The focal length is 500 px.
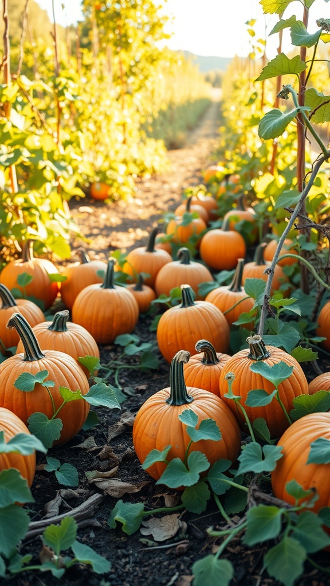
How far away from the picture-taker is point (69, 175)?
413 centimetres

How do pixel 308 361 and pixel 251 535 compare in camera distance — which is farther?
pixel 308 361

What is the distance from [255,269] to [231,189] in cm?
276

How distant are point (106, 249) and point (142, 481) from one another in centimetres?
349

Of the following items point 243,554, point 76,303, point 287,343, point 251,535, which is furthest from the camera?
point 76,303

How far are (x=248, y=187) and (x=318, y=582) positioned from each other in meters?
4.16

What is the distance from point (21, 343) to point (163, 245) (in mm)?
2357

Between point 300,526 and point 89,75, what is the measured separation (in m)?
8.47

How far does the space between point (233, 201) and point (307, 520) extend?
4716mm

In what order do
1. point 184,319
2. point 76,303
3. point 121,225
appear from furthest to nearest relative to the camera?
point 121,225, point 76,303, point 184,319

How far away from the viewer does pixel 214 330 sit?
276 centimetres

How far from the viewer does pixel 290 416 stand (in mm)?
1896

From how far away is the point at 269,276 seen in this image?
209cm

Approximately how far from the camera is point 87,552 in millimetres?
1566

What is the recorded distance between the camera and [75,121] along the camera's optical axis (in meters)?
7.85

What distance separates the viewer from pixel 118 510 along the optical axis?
179 cm

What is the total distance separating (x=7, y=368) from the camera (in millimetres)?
2170

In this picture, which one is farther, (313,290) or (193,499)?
(313,290)

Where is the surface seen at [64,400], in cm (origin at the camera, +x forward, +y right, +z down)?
(206, -41, 44)

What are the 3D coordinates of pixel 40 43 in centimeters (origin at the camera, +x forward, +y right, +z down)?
(1641, -405, -814)

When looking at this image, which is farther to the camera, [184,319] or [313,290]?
[313,290]

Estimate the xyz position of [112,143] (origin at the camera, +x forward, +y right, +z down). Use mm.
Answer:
(7688, -802, -2283)

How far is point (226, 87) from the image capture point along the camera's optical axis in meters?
33.6
